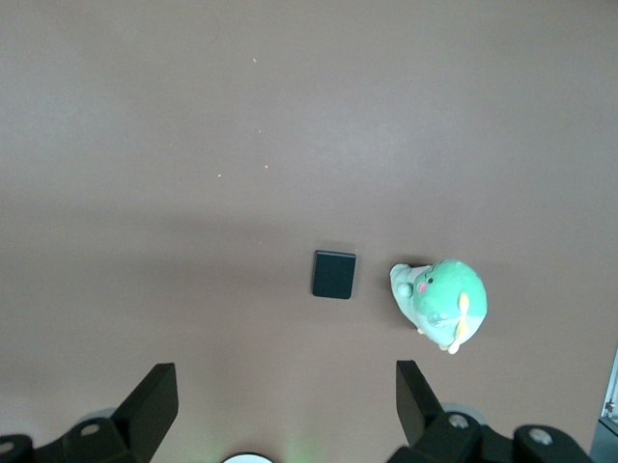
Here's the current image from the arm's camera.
- Would you say the surface at (359, 356) sits under 30 cm away from the camera? Reply YES or NO.
- NO.
- If I'm looking through this camera, how far away is the surface at (270, 200) in centimetres?
- 65.9 cm.
- Distance of the surface at (92, 110) from the lens in centimetres?
- 63.3 cm.
- Could you estimate how far the surface at (505, 338) is from the camera in centimetres?
- 70.0 cm.
- Give me the depth of the surface at (450, 245). (in centimetres)
- 67.2 cm.
